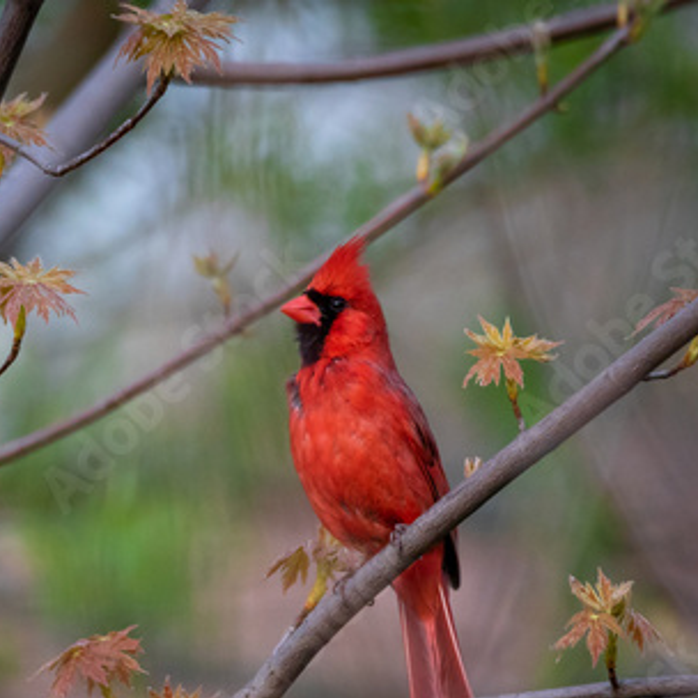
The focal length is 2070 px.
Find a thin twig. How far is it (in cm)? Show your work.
Position in the image: (92, 150)
Endpoints: (21, 157), (168, 86)
Apparent size = √((168 − 21)² + (157 − 86)²) = 163 px
Real size ≈ 6.5 cm
Depth = focal length × real size / apparent size = 2070 × 6.5 / 163 = 82.5 cm
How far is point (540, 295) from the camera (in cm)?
114.7
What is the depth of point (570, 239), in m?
1.216
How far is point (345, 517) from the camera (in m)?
1.130
